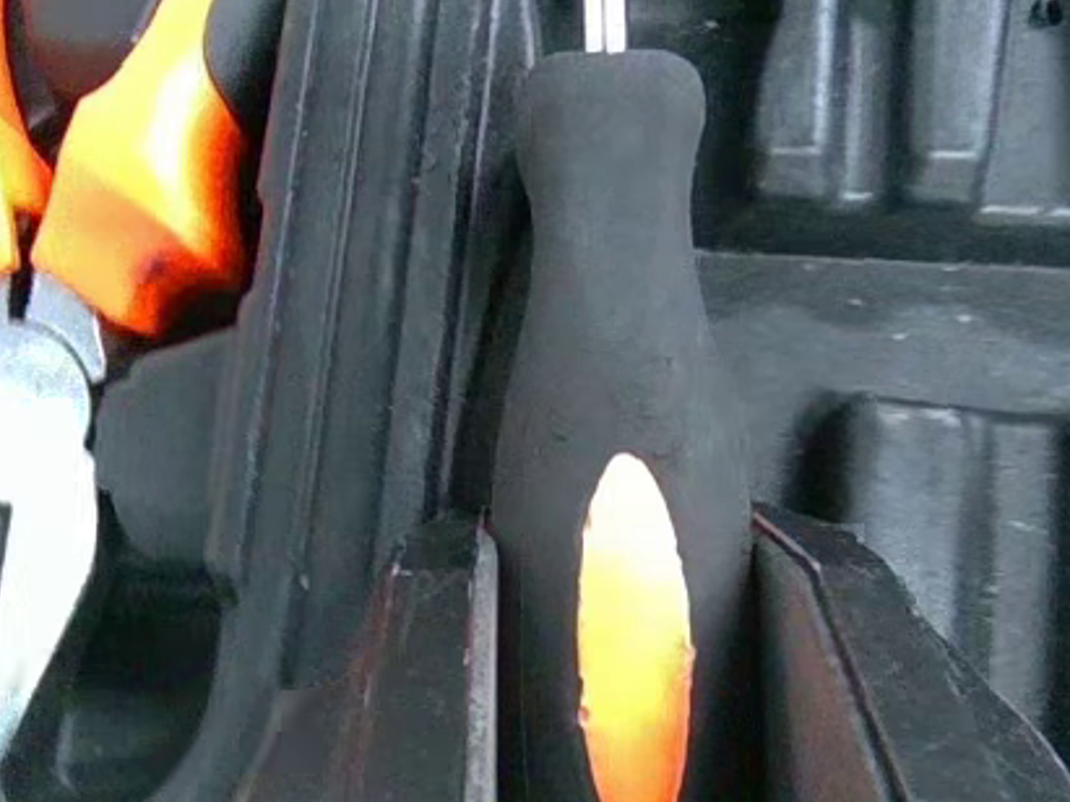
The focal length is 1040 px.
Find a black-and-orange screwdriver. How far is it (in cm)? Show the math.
Pixel: (623, 613)
Edge pixels: (499, 443), (743, 438)
Apparent size = sqrt((743 - 499)^2 + (443 - 438)^2) = 244 px
True size ≈ 2.0 cm
Depth = focal length * true size / apparent size = 1040 * 2.0 / 244 = 8.5 cm
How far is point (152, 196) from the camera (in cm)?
10.1
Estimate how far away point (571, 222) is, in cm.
8.8
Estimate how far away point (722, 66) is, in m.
0.111
